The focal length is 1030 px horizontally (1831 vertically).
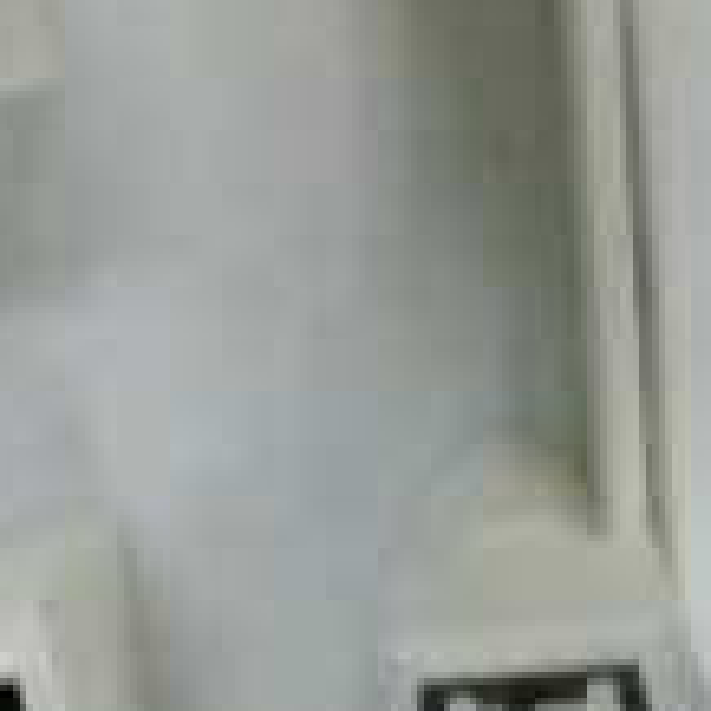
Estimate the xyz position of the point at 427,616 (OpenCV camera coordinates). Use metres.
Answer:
(0.007, 0.014, 0.100)

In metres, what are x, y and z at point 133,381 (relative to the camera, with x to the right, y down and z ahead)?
(-0.029, 0.002, 0.143)

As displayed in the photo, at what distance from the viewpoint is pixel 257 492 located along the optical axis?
14.3cm

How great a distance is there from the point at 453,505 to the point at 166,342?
0.136 ft

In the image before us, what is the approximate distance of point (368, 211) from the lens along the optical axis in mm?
138

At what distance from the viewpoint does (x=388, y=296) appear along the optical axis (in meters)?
0.139

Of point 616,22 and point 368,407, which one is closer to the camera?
point 616,22

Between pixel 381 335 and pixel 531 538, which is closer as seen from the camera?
pixel 531 538

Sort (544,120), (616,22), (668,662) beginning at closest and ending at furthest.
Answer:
(668,662), (616,22), (544,120)

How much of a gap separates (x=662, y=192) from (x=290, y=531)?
0.060 metres

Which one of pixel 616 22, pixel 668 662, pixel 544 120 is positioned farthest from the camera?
pixel 544 120

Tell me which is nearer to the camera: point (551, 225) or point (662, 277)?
point (662, 277)

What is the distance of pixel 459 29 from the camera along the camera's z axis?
134mm

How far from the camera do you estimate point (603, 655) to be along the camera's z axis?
87mm

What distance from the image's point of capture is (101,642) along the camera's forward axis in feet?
0.442

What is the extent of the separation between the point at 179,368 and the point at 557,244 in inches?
2.02

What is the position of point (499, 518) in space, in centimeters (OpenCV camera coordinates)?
(1.7, 1.1, 11.9)

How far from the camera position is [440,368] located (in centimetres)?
13.9

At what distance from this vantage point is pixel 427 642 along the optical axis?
9.3 centimetres

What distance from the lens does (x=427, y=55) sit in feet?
0.443

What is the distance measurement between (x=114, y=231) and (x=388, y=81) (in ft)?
0.123

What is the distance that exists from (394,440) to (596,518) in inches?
1.30
